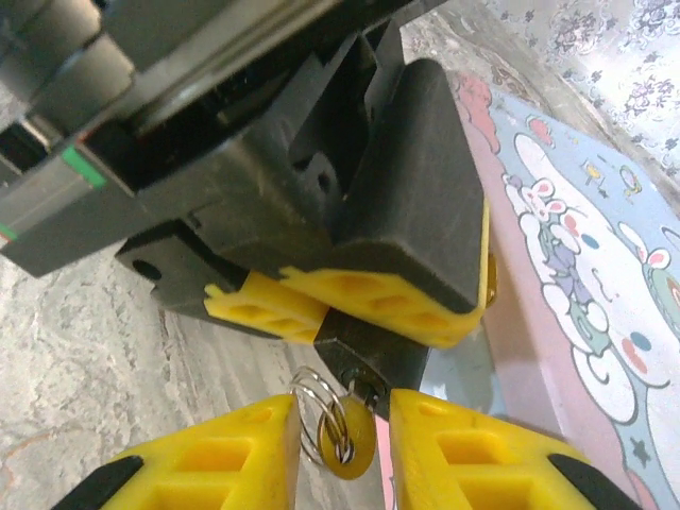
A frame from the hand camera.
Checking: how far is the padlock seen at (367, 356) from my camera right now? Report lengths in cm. approx. 9.2 cm
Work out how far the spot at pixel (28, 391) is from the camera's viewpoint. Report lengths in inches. approx. 4.6 in
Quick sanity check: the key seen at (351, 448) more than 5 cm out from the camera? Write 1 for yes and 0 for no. 1
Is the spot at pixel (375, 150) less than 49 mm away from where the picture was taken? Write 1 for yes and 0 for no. 0
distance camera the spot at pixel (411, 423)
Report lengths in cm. approx. 7.4 cm
